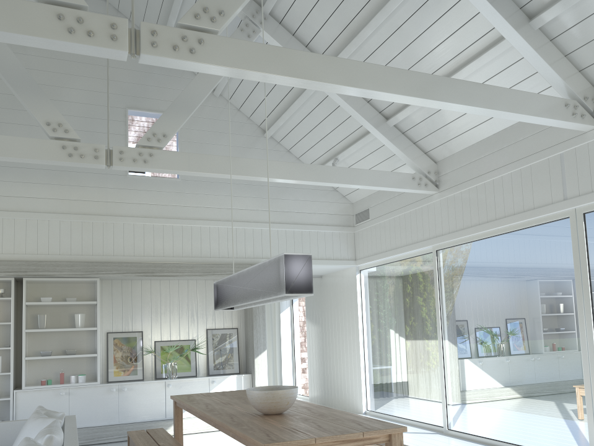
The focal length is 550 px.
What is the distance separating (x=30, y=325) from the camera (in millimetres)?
7446

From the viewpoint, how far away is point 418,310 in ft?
24.5

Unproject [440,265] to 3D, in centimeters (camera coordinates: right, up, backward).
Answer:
(186, -55, -701)

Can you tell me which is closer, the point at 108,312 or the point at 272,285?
the point at 272,285

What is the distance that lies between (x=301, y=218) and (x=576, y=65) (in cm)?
469

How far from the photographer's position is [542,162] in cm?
556

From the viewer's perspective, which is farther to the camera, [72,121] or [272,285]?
[72,121]

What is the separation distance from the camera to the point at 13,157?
5.24m

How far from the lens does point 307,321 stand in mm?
10767

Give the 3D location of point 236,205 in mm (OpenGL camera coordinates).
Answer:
(-927, 267, -8437)

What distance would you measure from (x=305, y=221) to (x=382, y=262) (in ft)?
4.62

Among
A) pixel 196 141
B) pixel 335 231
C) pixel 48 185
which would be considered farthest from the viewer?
pixel 335 231

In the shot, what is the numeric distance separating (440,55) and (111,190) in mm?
4690

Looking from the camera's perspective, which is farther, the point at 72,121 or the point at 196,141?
the point at 196,141

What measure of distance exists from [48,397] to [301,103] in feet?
16.8

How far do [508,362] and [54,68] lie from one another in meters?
7.01

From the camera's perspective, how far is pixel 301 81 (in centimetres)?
392

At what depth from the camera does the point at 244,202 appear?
334 inches

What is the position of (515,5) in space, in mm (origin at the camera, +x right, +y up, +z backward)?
(1864, 1840, -4854)

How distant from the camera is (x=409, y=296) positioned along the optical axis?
7690mm

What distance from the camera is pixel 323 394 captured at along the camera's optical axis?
9.96 metres

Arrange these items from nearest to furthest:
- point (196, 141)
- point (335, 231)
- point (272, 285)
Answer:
point (272, 285) → point (196, 141) → point (335, 231)

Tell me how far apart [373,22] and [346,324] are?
508cm
